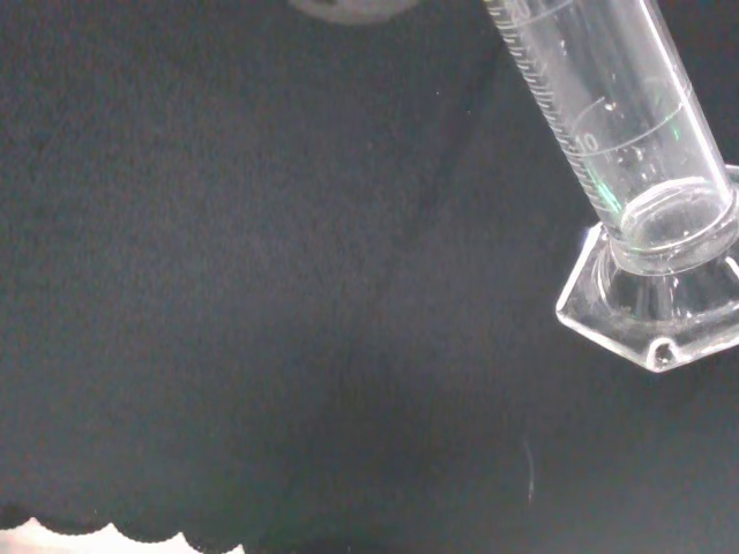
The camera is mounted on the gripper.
[INFO] range the spot at (162, 328) to the spot at (119, 87) (meters): 0.110
[INFO] distance from the spot at (539, 331) to the spot at (17, 525) (meters): 0.285
[INFO] nearest pick (the spot at (162, 328), the spot at (539, 331)): spot at (162, 328)
[INFO] farther target (the spot at (119, 87), the spot at (17, 525)): spot at (17, 525)
[INFO] the spot at (441, 472) → the spot at (293, 245) length (meters): 0.175
